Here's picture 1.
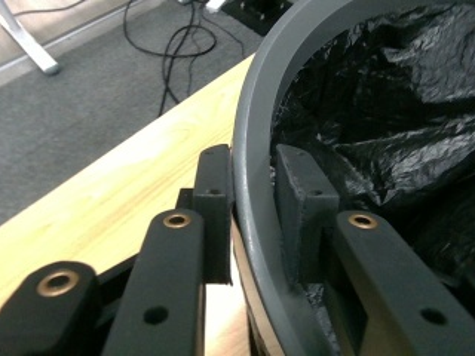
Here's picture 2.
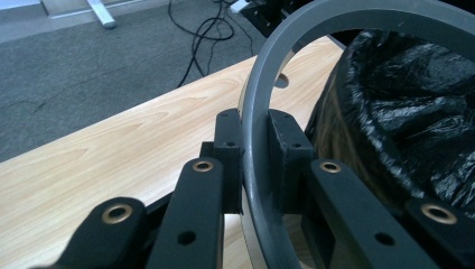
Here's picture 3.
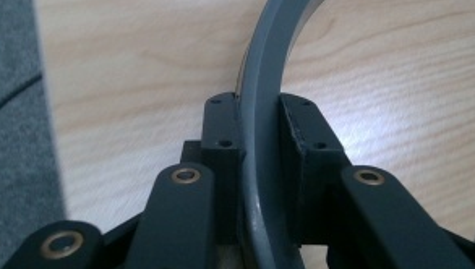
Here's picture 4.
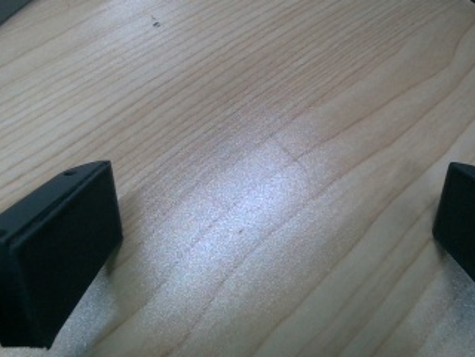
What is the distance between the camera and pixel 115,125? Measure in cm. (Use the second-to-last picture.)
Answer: 11.1 centimeters
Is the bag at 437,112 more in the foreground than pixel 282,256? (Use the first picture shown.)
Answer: Nope
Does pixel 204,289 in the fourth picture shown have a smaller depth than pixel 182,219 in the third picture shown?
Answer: Nope
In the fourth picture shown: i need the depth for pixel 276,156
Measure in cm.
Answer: 10.5 centimeters
